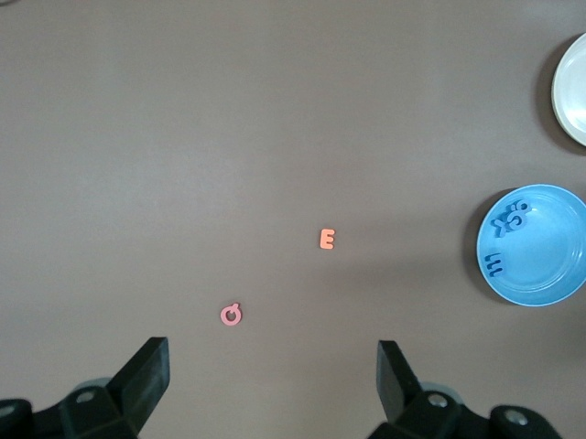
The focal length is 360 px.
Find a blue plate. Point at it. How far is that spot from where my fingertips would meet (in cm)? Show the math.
Where the fingertips would meet: at (273, 357), depth ≈ 16.4 cm
Blue plate: at (532, 235), depth ≈ 58.1 cm
Forward = object depth − fingertip depth = 58.1 − 16.4 = 41.7 cm
Right of the fingertips ≈ 40.1 cm
Down from the fingertips ≈ -4.2 cm
Straight-line distance = √(forward² + right² + down²) = √(41.7² + 40.1² + (-4.2)²) = 58.0 cm
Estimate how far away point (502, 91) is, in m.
0.570
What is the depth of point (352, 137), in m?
0.571
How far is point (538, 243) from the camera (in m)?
0.582
